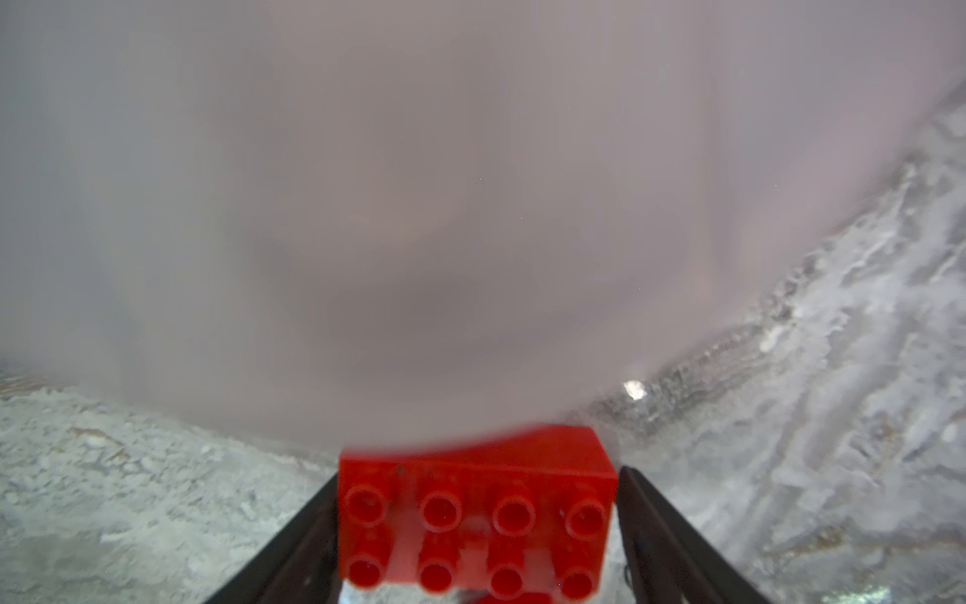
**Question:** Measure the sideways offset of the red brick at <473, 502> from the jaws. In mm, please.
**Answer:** Left by 3 mm.

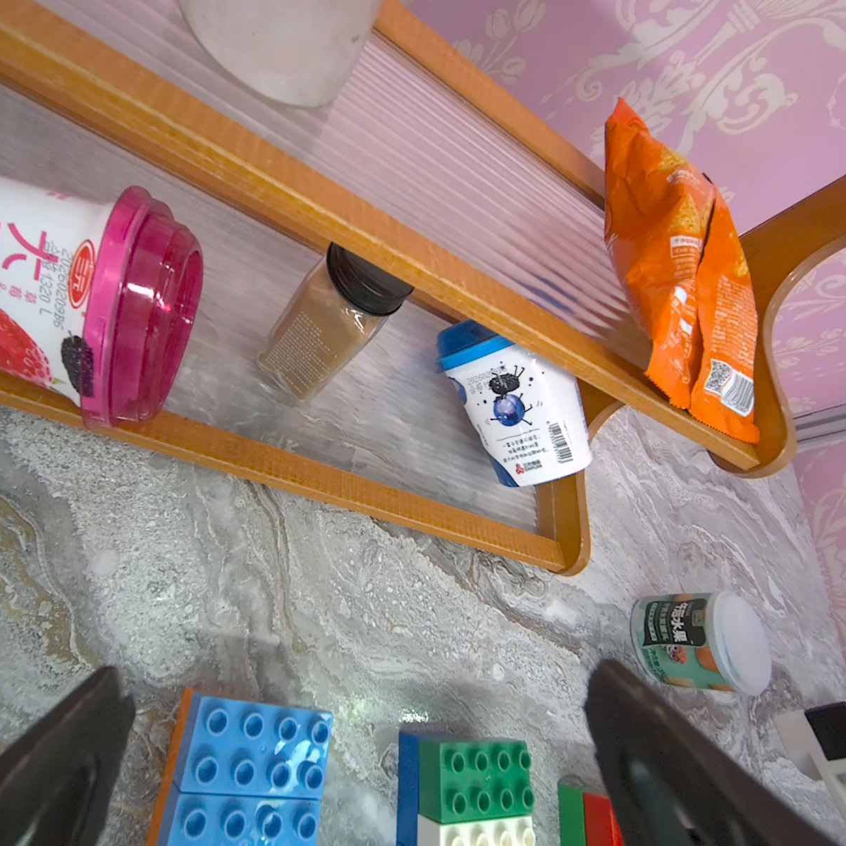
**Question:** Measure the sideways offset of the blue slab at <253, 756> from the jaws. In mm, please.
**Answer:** Left by 46 mm.

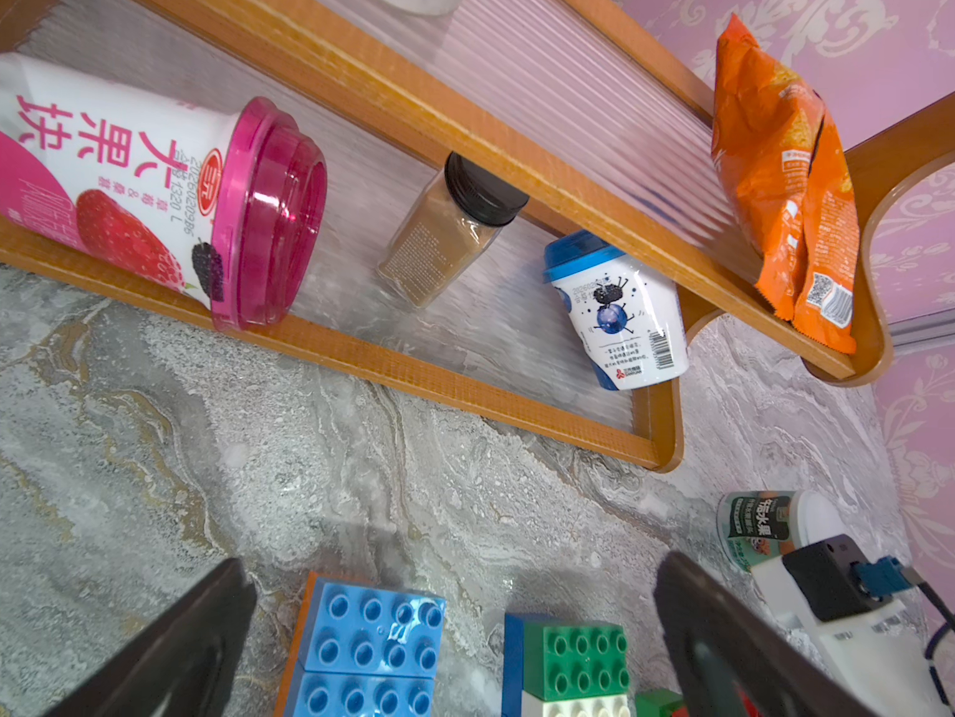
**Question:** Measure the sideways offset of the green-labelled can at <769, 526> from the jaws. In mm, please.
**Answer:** Right by 264 mm.

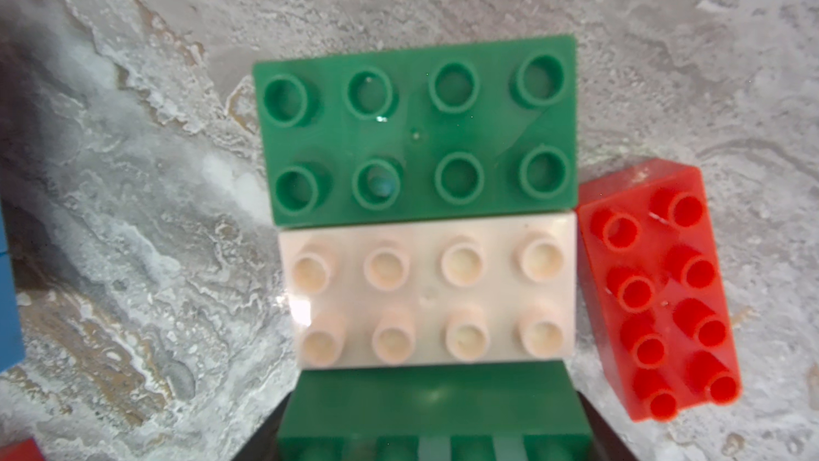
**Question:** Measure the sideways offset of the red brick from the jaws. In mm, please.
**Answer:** Right by 61 mm.

